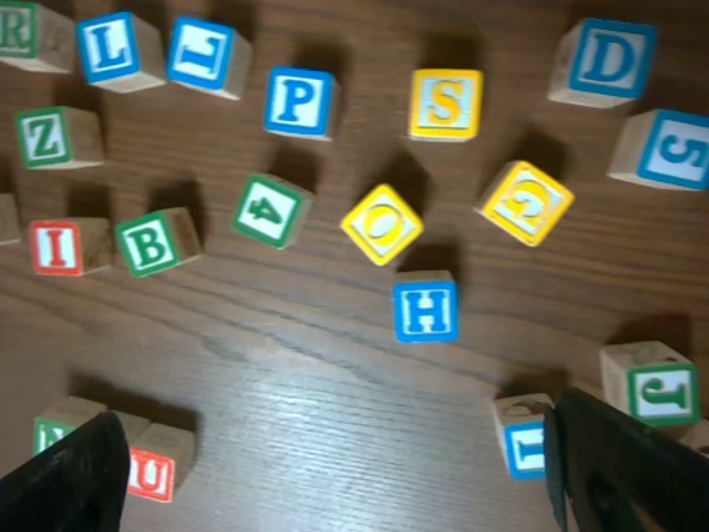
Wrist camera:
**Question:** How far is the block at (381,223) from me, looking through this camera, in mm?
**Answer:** 233 mm or so.

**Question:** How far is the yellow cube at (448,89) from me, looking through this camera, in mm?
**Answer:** 218 mm or so.

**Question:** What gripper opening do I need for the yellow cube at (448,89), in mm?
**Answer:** Around 31 mm across.

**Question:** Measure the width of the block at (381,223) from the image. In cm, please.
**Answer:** roughly 3.0 cm

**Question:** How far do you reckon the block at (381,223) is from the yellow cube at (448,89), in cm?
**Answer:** My estimate is 6.8 cm.

